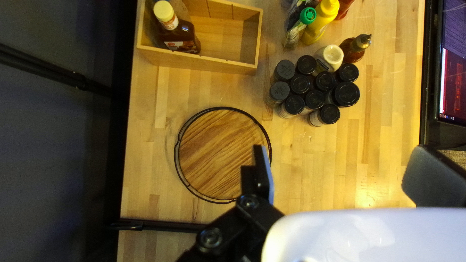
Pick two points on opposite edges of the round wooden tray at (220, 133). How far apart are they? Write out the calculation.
Real size ≈ 24.5 cm
Edges: (186, 186), (252, 116)
Apparent size = √((252 − 186)² + (186 − 116)²) = 96 px
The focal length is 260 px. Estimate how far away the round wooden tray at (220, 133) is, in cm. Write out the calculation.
Depth = focal length × real size ÷ apparent size = 260 × 24.5 ÷ 96 = 66.4 cm
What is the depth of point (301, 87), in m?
0.562
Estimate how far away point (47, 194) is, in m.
0.616
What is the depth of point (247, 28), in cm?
67.0
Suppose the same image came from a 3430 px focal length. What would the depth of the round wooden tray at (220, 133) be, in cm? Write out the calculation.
Depth = focal length × real size ÷ apparent size = 3430 × 24.5 ÷ 96 = 875.4 cm
